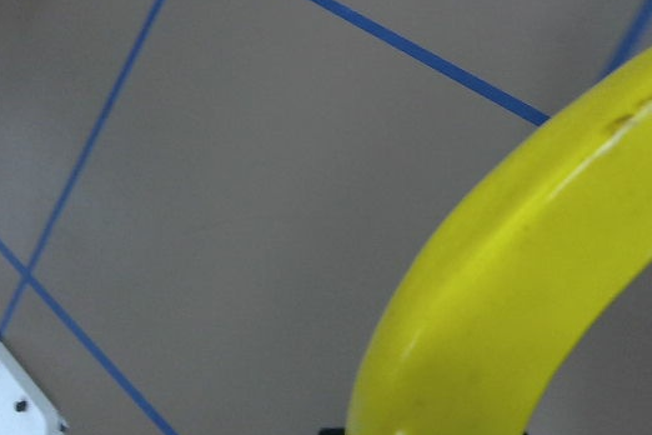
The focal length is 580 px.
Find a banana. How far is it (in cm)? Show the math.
Pixel: (556, 230)
Edge pixels: (501, 164), (630, 282)
Apparent size = sqrt((630 - 501)^2 + (282 - 164)^2) = 175 px
Actual size ≈ 3.2 cm
Depth = focal length * actual size / apparent size = 580 * 3.2 / 175 = 10.6 cm
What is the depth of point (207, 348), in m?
0.504
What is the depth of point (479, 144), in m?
0.419
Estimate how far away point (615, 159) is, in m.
0.099
